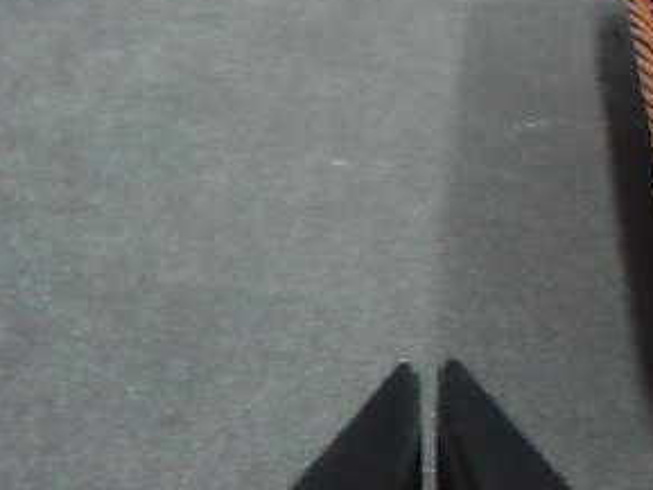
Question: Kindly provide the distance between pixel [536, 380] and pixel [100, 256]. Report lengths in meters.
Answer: About 0.139 m

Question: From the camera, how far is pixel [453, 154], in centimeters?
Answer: About 37.7 cm

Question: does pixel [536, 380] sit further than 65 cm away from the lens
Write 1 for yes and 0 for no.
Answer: 0

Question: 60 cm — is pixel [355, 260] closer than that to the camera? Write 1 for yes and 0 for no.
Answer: 1

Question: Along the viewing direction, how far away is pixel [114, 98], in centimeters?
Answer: About 40.4 cm

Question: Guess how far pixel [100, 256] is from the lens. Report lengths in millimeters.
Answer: About 329 mm

